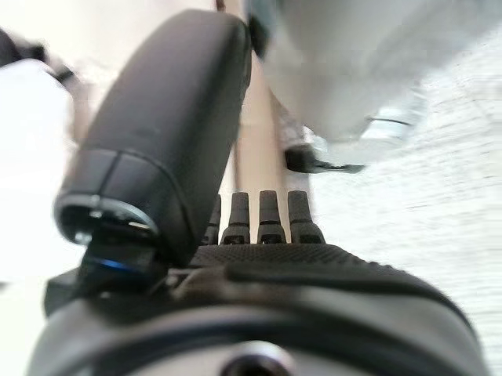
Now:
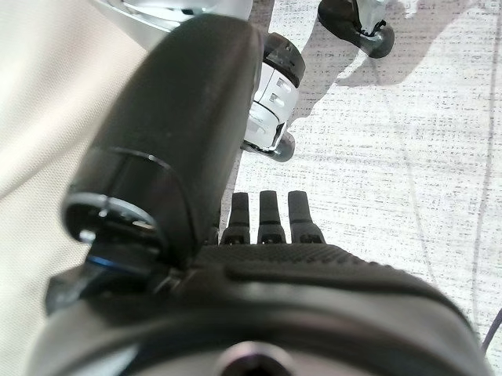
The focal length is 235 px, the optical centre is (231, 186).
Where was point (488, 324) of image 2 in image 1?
out of view
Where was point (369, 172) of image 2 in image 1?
[459, 151]
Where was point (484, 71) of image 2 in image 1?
out of view
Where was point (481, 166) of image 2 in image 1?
out of view
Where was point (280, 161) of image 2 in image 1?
[352, 171]
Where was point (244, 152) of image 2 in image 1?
[307, 174]
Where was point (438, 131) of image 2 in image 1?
out of view
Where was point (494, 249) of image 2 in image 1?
out of view
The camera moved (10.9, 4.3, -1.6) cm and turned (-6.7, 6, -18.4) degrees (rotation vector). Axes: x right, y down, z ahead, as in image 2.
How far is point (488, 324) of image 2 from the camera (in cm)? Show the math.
Match in image 1: out of view, so can't triangulate
Estimated depth ≈ 45.1 cm
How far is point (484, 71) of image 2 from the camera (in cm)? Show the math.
Match in image 1: out of view, so can't triangulate
Estimated depth ≈ 45.5 cm
